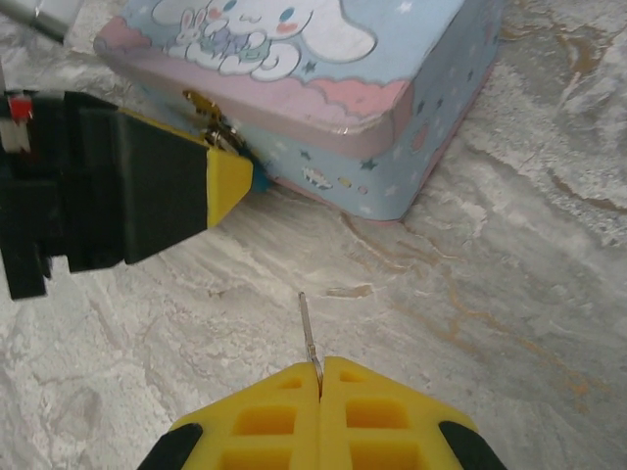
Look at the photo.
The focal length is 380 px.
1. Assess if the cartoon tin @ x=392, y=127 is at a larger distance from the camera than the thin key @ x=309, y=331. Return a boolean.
False
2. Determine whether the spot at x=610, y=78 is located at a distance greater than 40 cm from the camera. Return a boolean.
False
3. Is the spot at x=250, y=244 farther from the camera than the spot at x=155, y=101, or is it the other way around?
The spot at x=250, y=244.
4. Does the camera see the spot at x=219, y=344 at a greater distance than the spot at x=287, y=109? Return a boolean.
True
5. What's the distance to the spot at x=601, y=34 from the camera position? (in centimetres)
19.5 cm.
